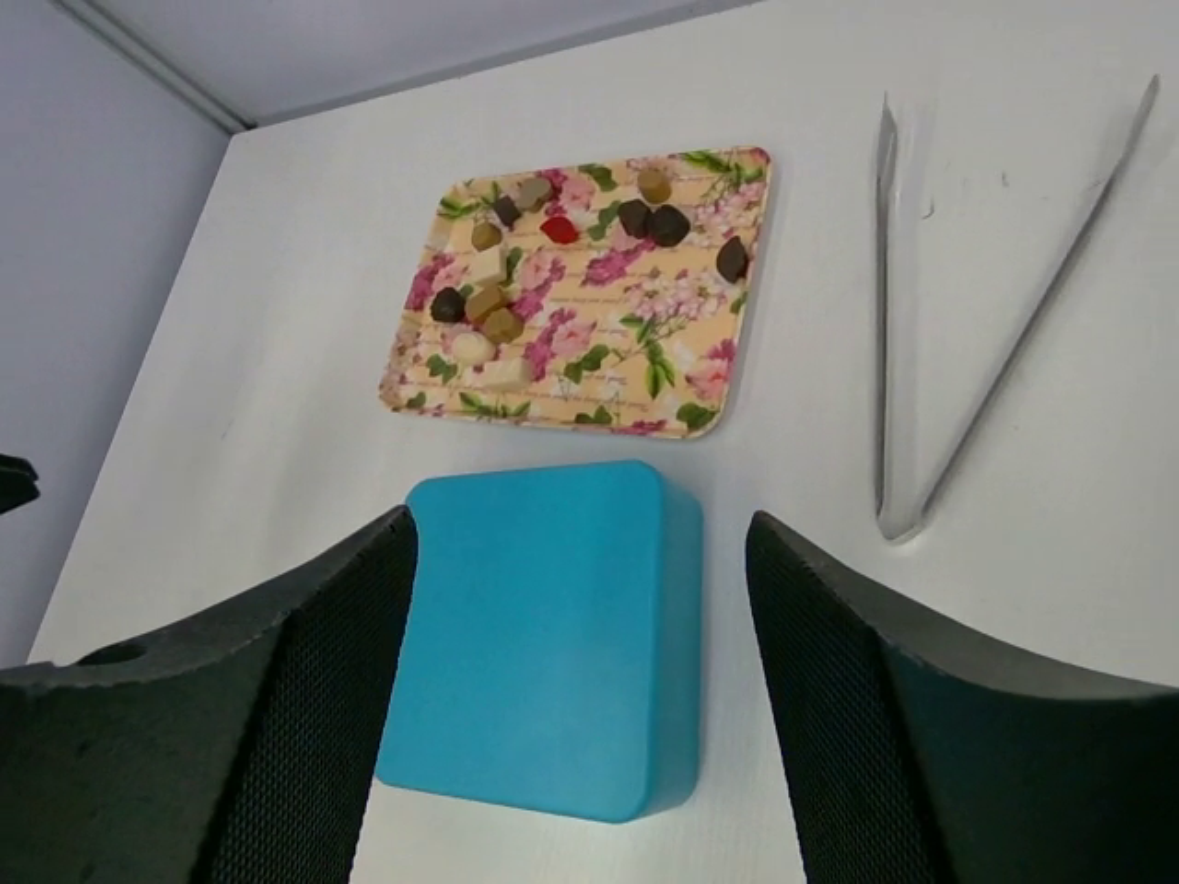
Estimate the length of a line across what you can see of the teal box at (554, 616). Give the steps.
Actual span ≈ 17.8 cm
Opposite edges: (532, 808), (572, 466)
Span in the image = √((572 − 532)² + (808 − 466)²) = 344 px
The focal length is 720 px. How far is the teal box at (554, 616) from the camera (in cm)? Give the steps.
Depth = focal length × actual span ÷ span in the image = 720 × 17.8 ÷ 344 = 37.3 cm
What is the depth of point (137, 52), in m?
0.792
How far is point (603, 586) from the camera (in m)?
0.379
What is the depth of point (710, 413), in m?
0.451
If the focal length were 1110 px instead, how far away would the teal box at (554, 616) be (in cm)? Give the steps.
Depth = focal length × actual span ÷ span in the image = 1110 × 17.8 ÷ 344 = 57.4 cm
